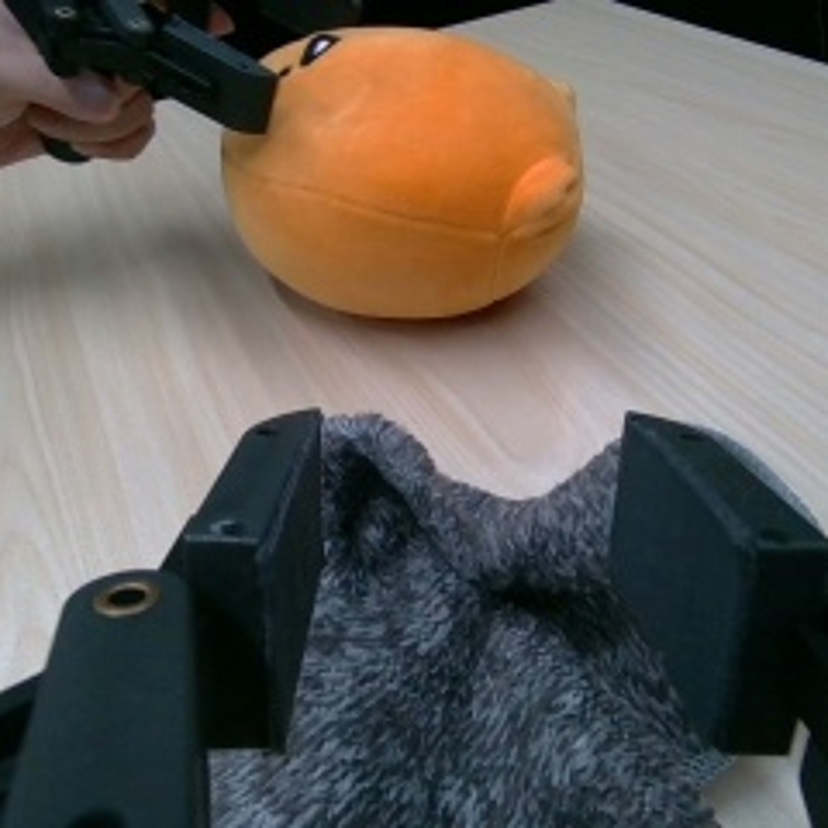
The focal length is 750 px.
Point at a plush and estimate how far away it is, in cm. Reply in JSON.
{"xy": [408, 174], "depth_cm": 25.6}
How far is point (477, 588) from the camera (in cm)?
18.2
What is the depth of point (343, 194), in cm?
26.1
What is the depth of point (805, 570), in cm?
6.9
